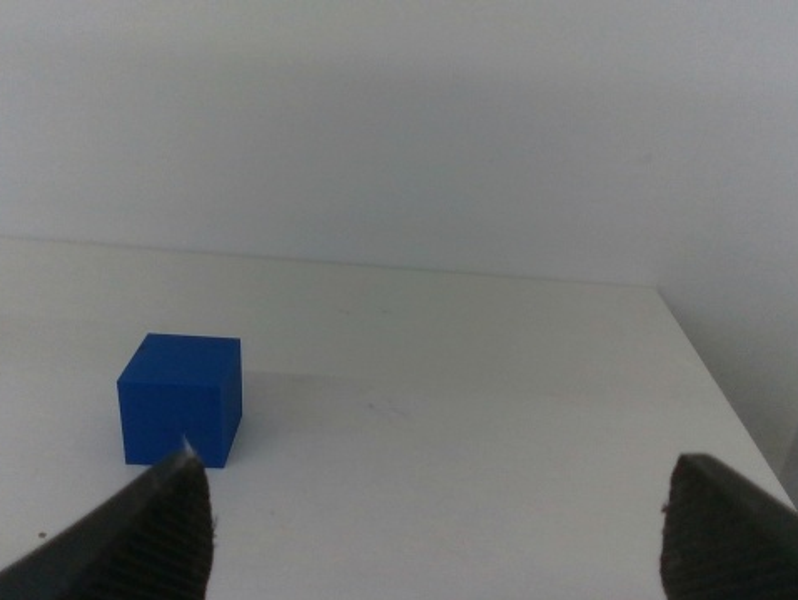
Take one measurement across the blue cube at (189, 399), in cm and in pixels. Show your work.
Actual size ≈ 6.3 cm
Endpoints: (118, 397), (240, 402)
Apparent size = √((240 - 118)² + (402 - 397)²) = 122 px
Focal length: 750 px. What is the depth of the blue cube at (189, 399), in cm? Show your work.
Distance = focal length × actual size / apparent size = 750 × 6.3 / 122 = 38.7 cm
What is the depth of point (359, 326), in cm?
55.3
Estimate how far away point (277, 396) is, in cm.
46.0
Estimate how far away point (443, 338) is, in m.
0.545
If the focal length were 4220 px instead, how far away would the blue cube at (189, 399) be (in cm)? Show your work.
Distance = focal length × actual size / apparent size = 4220 × 6.3 / 122 = 217.9 cm
